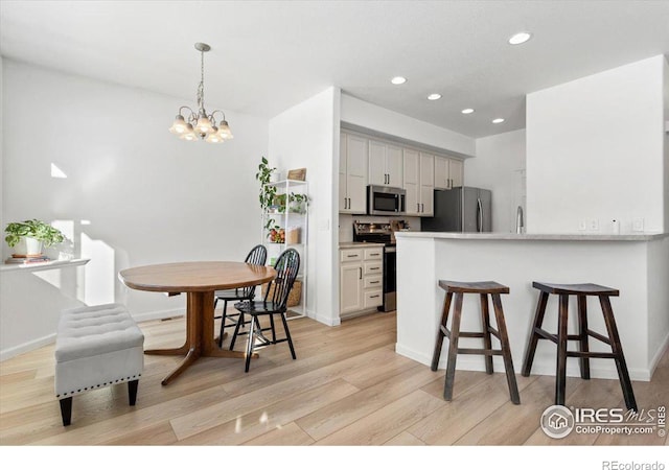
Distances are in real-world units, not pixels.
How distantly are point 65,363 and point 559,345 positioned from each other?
286 cm

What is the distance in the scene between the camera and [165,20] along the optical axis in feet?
8.11

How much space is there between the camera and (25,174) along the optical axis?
3141 mm

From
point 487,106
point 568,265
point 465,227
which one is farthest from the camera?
point 465,227

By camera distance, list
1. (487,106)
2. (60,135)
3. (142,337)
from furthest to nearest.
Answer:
(487,106) → (60,135) → (142,337)

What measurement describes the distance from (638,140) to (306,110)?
3424mm

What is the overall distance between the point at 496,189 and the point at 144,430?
560cm

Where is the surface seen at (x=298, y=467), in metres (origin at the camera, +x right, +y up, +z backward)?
(-0.16, -1.05, -1.49)

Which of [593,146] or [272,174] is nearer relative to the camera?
[593,146]

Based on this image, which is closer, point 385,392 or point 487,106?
point 385,392

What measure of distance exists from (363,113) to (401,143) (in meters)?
1.04

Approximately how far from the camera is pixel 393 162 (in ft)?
15.9

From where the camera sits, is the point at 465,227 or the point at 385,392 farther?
the point at 465,227

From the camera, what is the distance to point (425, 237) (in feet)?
8.53

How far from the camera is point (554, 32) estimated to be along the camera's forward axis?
2631 millimetres

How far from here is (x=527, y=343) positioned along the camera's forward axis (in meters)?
2.44

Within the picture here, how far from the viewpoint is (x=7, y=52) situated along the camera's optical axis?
294cm

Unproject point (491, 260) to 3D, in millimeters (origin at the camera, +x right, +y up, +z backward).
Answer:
(1197, -195, -2494)

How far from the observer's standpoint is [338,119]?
3.73 metres

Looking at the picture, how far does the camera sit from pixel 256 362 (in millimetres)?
2623

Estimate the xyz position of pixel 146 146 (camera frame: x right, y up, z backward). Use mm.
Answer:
(-2176, 1024, -3801)

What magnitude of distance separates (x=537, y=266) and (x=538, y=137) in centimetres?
204

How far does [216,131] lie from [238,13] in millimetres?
868
